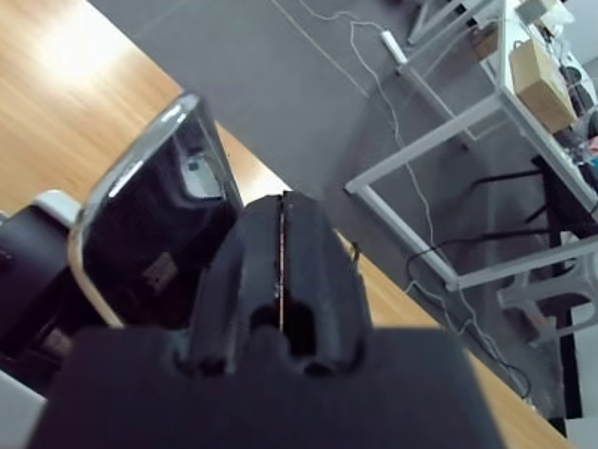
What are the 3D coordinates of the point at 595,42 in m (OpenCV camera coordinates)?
(2.459, -1.513, 3.849)

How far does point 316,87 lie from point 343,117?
0.196m

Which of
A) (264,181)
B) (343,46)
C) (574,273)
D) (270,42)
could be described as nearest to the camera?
(264,181)

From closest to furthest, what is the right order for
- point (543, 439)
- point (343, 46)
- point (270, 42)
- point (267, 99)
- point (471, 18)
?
point (543, 439)
point (267, 99)
point (270, 42)
point (343, 46)
point (471, 18)

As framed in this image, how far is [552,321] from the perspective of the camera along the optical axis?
2.506 m

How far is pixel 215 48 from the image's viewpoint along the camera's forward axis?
1785 mm

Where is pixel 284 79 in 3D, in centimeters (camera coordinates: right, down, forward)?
(-6.8, -65.4, 200.5)

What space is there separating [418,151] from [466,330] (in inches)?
36.05

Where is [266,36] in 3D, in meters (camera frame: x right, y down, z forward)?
(-0.153, -0.872, 2.051)

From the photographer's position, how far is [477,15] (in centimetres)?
370.6

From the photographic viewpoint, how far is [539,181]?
3646 millimetres

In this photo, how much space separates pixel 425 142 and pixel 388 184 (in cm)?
54.0

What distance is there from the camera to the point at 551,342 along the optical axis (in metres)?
2.650

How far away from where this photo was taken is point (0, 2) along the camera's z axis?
1.316 feet

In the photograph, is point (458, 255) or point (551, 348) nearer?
point (458, 255)

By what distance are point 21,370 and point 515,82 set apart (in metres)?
1.656

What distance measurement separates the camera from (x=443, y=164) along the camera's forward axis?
8.966ft

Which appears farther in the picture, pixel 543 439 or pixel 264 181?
pixel 543 439

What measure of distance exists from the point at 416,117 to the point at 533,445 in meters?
2.291

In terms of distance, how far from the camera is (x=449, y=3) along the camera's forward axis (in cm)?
342.6

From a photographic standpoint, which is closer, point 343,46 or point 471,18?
point 343,46

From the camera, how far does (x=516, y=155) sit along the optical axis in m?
3.589

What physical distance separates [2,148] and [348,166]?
1785 millimetres
